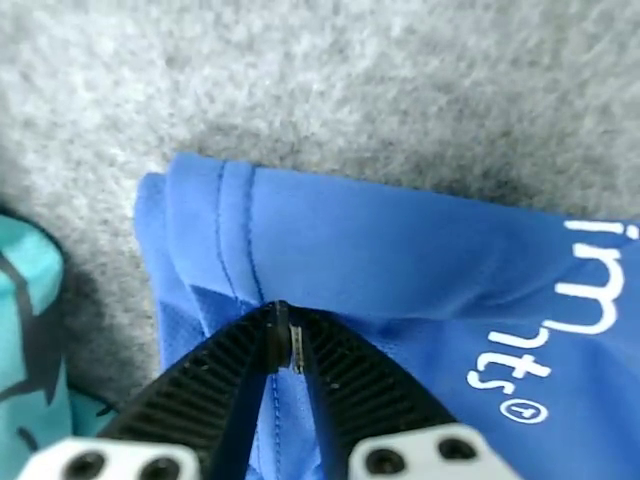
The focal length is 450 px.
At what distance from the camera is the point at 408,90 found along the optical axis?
90mm

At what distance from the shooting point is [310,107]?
92mm

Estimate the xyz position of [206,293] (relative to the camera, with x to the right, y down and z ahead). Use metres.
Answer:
(-0.025, 0.015, 0.112)

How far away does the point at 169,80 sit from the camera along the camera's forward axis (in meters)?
0.09

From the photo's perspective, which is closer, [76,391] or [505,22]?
[505,22]

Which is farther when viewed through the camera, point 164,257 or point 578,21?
point 164,257

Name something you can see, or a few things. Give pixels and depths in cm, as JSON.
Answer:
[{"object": "hem", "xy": [235, 229], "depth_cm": 10.3}]

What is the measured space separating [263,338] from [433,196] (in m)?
0.05

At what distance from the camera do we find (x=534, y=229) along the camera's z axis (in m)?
0.10

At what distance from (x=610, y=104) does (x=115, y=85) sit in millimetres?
99

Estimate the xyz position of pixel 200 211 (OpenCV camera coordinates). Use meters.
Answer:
(-0.024, -0.005, 0.101)

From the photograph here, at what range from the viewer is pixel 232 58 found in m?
0.09

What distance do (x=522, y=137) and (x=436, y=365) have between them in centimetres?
6.5

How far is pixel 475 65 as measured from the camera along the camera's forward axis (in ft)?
0.29

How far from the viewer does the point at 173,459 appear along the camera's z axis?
7.2cm

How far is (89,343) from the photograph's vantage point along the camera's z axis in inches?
4.98

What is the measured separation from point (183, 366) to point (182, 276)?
0.072ft

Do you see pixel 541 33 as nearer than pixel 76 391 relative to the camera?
Yes
